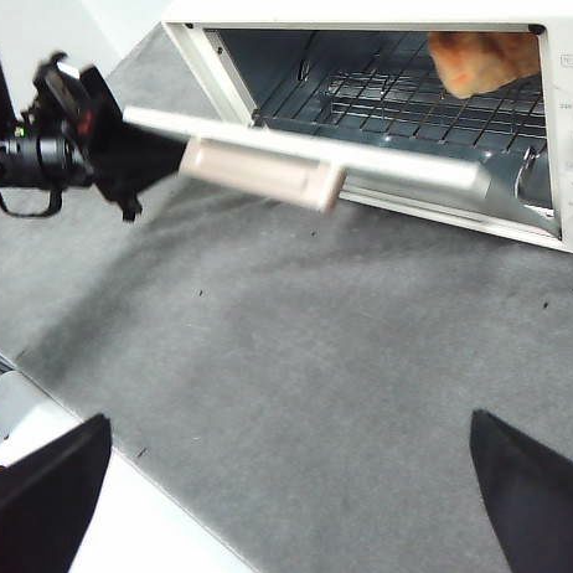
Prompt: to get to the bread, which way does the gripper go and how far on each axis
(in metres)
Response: 0.107 m right / 0.081 m up / 0.250 m forward.

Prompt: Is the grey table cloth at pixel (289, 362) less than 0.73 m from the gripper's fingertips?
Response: Yes.

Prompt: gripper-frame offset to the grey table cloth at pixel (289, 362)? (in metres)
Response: 0.001 m left / 0.143 m down / 0.299 m forward.

